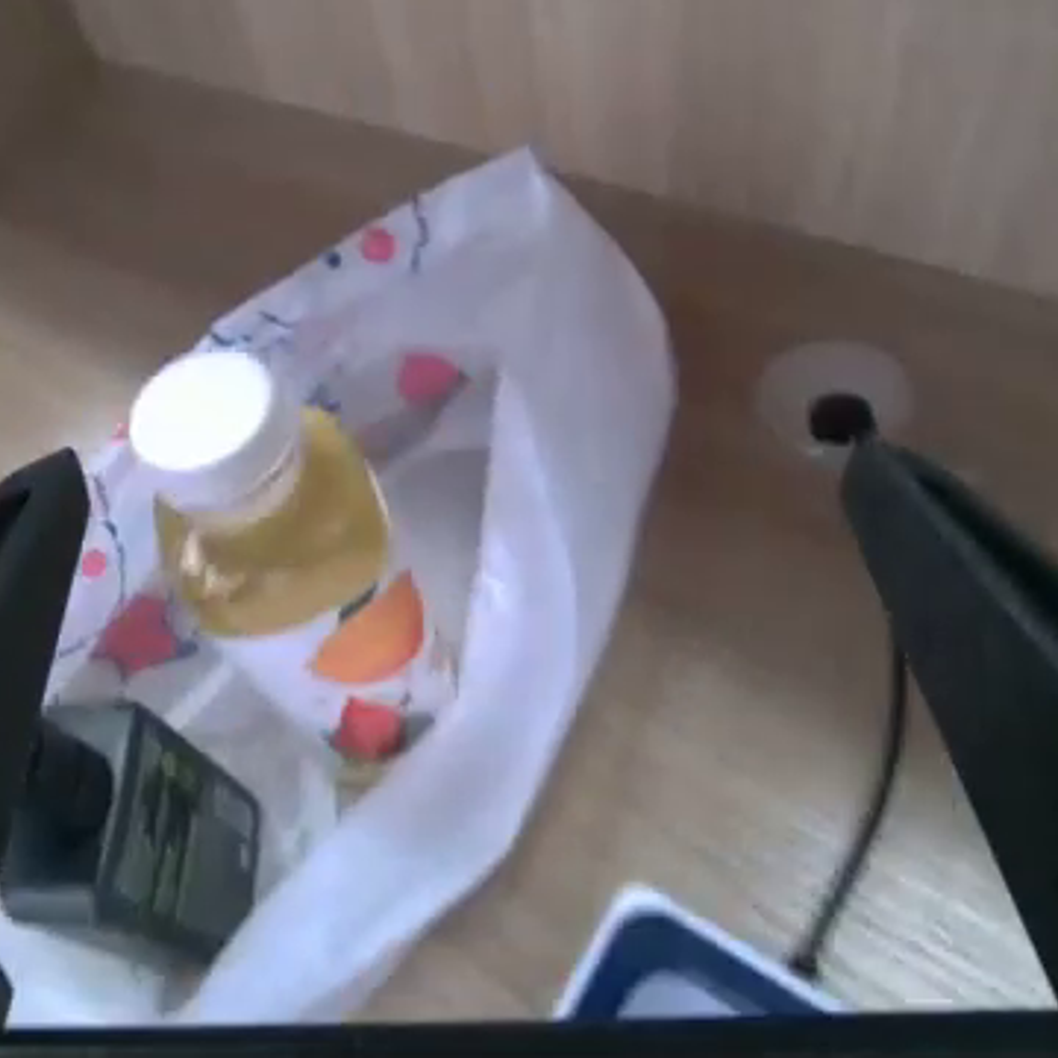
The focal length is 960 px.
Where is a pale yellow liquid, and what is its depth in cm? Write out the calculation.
Location: (265, 571)
Edge pixels: (183, 598), (371, 478)
Span in the image = √((371 − 183)² + (598 − 478)²) = 223 px
Actual span ≈ 6.1 cm
Distance from the camera = focal length × actual span / span in the image = 960 × 6.1 / 223 = 26.3 cm
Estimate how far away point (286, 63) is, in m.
0.539
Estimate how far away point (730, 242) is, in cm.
44.0
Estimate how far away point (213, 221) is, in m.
0.564
